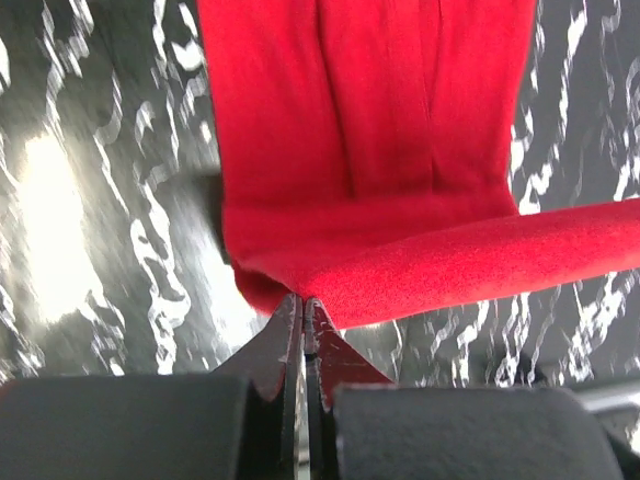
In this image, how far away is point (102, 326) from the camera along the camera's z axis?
298 millimetres

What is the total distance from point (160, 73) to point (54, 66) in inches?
2.35

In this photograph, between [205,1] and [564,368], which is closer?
[205,1]

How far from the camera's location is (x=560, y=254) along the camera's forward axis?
0.632 feet

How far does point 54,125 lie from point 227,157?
106 millimetres

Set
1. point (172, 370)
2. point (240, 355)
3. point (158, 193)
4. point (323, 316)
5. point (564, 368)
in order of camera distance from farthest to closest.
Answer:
point (564, 368) > point (172, 370) > point (158, 193) > point (323, 316) > point (240, 355)

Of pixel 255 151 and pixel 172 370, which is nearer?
pixel 255 151

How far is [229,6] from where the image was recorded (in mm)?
268

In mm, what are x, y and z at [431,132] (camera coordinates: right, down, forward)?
(85, -83, 333)

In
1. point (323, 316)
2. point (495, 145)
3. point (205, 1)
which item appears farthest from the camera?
point (495, 145)

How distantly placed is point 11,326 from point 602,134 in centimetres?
51.9

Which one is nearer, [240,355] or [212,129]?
[240,355]

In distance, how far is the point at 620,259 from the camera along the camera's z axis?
0.205 metres

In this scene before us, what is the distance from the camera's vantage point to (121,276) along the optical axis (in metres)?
0.293

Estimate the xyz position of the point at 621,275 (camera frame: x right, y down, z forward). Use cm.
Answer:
(33.9, 4.0, 48.1)

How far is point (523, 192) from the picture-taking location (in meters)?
0.398

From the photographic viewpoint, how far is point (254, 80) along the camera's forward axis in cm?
28.6

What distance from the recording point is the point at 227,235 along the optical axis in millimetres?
302

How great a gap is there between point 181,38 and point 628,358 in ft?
1.981

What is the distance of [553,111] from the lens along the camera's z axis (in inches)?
15.17

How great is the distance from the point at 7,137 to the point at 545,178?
0.425 meters

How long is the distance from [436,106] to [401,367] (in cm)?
23.6

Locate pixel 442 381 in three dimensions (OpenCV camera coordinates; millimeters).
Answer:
(123, 143, 428)
